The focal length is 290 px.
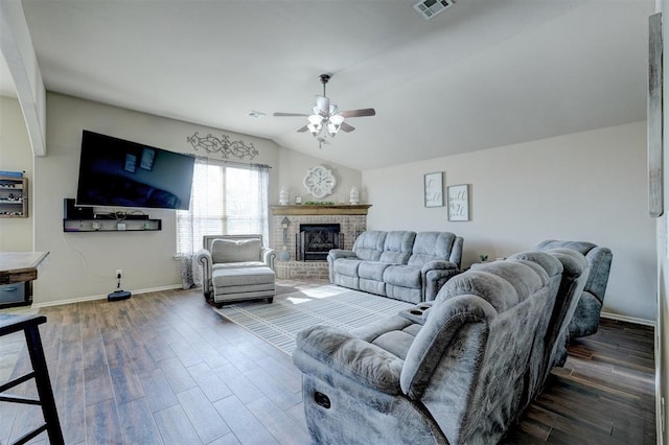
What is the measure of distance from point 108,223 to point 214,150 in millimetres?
2138

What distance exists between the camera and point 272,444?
5.19ft

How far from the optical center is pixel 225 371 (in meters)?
2.34

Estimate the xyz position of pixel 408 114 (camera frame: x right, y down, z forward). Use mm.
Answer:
(1109, -1628, 4375)

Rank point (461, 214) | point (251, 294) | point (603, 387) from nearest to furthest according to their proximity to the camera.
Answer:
1. point (603, 387)
2. point (251, 294)
3. point (461, 214)

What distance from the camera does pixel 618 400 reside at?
1.97 m

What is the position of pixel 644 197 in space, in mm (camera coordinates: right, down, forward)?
(3649, -289, 3424)

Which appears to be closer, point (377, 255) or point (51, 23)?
point (51, 23)

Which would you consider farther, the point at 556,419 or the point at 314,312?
the point at 314,312

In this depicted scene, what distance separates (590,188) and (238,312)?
4824 millimetres

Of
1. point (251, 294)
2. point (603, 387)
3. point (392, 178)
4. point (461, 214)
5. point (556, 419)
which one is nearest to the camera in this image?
point (556, 419)

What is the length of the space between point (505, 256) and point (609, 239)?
123cm

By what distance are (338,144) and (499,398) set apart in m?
5.14

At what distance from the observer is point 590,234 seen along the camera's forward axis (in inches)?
148

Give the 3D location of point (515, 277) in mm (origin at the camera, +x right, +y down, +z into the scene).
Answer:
(719, 217, 1152)

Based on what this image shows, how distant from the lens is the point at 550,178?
4.08 meters

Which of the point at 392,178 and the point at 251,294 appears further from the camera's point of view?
the point at 392,178

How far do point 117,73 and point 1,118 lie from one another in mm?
2255

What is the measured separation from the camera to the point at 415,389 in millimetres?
1066

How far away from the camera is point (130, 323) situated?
3395mm

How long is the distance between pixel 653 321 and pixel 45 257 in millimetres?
5704

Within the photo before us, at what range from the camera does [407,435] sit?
3.62 feet

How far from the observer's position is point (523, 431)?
1688 millimetres
